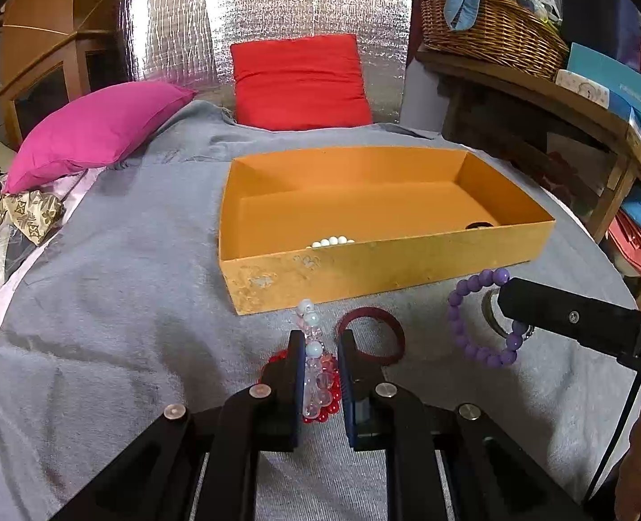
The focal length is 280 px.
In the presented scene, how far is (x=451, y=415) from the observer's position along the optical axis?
0.069m

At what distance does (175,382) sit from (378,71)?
1042 mm

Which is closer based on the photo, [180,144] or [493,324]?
[493,324]

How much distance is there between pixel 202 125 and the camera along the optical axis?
500mm

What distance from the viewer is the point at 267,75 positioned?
2.210 feet

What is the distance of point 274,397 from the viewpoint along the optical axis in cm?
7.8

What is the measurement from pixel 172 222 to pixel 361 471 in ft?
1.127

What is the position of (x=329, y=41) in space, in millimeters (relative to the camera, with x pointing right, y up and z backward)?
(31, 706, -682)

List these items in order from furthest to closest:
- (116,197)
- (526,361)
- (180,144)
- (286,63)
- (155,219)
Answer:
(286,63)
(180,144)
(116,197)
(155,219)
(526,361)

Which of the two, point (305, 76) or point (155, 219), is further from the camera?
point (305, 76)

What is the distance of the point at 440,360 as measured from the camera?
190 mm

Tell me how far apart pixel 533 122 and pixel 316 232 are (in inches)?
36.50

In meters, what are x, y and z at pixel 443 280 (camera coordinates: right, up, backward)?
(0.120, -0.019, -0.250)

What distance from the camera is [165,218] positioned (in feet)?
1.086

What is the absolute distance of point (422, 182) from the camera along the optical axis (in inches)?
15.79

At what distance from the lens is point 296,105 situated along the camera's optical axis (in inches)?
26.63

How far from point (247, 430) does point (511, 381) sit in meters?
0.216

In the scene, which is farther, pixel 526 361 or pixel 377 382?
pixel 526 361

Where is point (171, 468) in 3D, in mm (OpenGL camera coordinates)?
(-36, -50, -44)

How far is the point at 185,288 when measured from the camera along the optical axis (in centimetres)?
24.5

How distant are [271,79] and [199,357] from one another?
0.778 m

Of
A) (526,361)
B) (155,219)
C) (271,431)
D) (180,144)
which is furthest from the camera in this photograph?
(180,144)

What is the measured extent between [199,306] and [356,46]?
0.940 metres
